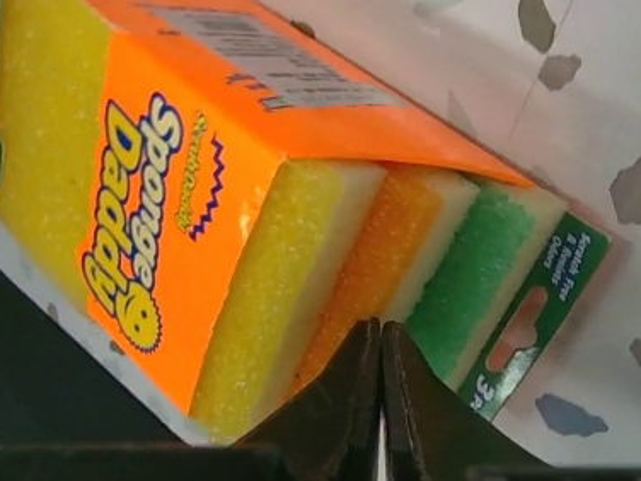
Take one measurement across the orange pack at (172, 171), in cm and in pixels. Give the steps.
Actual size: about 9.2 cm
Endpoints: (83, 308), (275, 16)
Size in the image = sqrt((275 - 83)^2 + (308 - 16)^2) = 349 px
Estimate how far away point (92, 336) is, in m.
0.304
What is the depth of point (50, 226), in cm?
16.6
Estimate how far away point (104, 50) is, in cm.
14.1
